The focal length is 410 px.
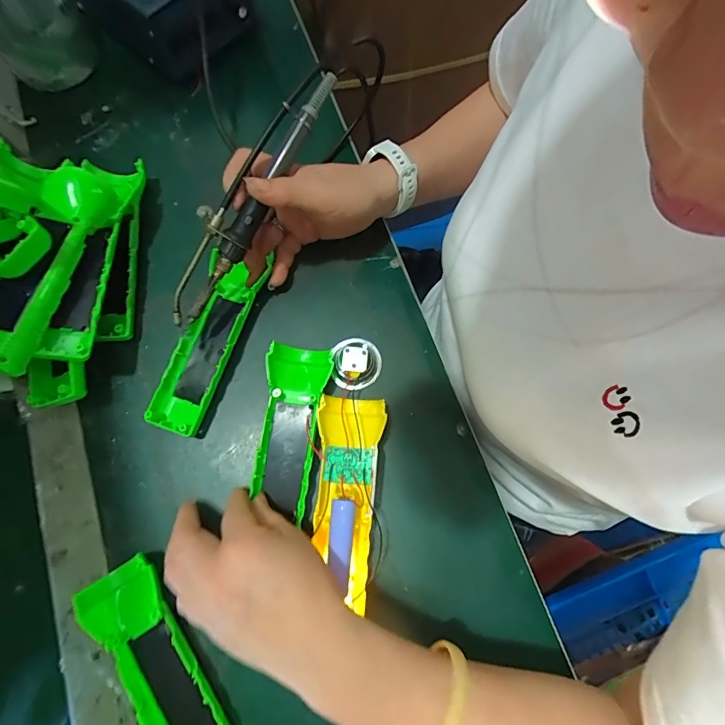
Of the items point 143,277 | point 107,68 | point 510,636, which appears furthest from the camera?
point 107,68

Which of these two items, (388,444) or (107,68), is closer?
(388,444)

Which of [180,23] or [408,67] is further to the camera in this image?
[408,67]

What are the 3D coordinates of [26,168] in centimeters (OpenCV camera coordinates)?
(-28.7, -16.6, 35.1)

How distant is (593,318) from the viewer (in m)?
0.21

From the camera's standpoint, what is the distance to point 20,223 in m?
0.27

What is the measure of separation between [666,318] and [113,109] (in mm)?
499

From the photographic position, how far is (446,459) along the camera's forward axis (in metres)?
0.33

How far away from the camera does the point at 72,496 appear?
0.32 metres

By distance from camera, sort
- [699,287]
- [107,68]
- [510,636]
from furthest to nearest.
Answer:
1. [107,68]
2. [510,636]
3. [699,287]

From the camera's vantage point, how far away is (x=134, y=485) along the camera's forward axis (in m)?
0.32

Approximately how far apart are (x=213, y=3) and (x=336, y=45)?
0.23 m

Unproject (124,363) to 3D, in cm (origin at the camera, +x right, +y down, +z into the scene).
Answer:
(-20.1, 0.1, 34.7)

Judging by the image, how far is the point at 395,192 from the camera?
0.34m

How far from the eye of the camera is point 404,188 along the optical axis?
340 mm

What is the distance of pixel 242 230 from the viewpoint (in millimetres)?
298

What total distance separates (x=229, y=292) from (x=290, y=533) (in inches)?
8.03

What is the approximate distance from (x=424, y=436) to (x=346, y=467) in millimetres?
72

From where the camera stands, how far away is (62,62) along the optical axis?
0.40m

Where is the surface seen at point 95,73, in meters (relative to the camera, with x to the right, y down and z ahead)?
(-0.270, -0.292, 0.415)

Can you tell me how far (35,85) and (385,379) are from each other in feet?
1.49

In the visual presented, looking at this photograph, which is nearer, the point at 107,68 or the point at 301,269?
the point at 301,269

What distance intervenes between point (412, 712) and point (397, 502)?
0.431 ft
